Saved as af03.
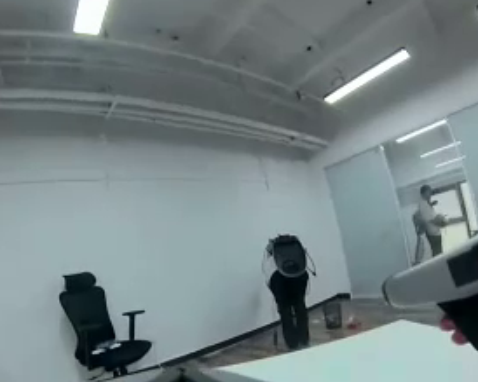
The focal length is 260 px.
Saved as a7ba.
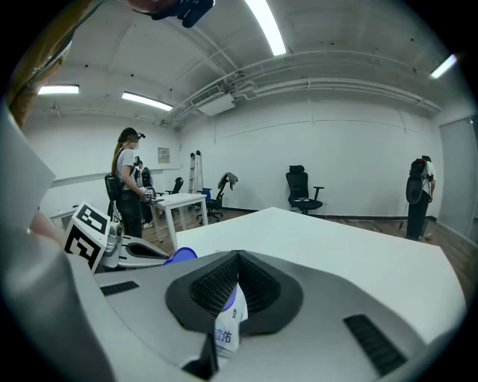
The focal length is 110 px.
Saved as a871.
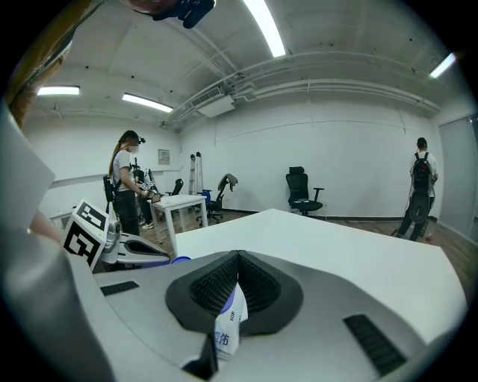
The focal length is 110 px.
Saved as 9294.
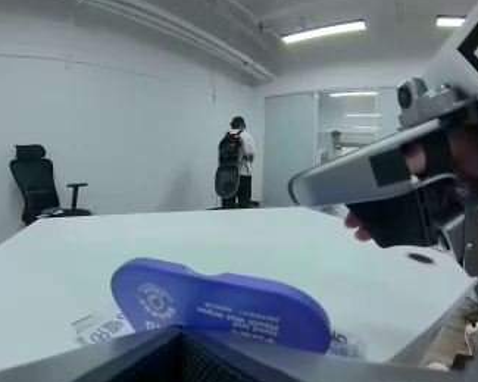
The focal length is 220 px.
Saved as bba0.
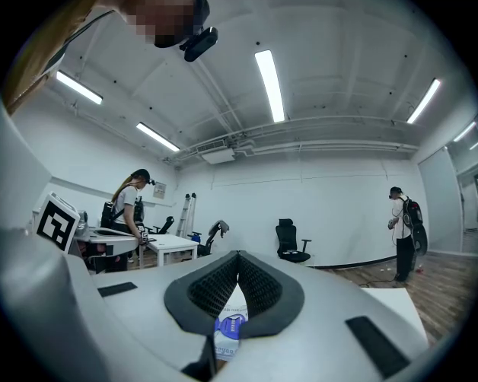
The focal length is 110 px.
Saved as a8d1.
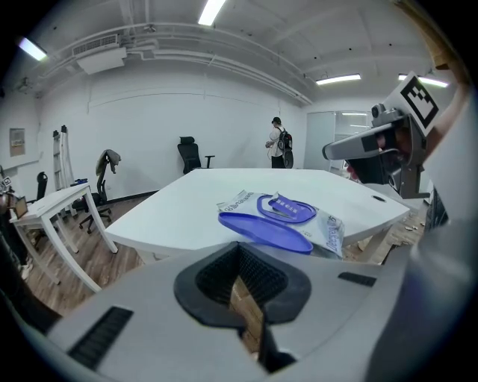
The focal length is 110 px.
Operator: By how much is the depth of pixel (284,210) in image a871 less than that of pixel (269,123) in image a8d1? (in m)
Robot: 0.59
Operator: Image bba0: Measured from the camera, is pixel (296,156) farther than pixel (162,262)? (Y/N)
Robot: Y.
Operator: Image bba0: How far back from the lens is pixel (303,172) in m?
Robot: 2.63
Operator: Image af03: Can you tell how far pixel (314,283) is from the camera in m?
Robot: 4.31
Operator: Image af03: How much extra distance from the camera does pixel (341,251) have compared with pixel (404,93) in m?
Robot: 0.90
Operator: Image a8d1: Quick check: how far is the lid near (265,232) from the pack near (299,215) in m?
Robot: 0.07
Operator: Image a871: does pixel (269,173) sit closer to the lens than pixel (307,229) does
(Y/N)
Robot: N.
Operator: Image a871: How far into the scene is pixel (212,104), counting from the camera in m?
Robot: 2.17
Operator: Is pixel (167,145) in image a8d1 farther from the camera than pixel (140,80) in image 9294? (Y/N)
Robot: N.
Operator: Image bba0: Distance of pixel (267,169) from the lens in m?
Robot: 3.03
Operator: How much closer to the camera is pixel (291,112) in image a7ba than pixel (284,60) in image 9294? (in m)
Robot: 2.56
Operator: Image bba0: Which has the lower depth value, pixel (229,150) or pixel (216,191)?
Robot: pixel (229,150)
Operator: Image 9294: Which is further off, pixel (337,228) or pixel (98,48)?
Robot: pixel (98,48)
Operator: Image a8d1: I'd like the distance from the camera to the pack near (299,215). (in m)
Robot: 0.17
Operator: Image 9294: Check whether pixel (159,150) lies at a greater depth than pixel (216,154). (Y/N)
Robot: N.
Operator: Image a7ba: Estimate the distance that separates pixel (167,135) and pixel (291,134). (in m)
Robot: 3.90
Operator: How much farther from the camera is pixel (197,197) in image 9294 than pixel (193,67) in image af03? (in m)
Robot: 0.50
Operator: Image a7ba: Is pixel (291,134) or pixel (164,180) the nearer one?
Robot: pixel (291,134)
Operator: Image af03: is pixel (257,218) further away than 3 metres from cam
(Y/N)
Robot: Y.
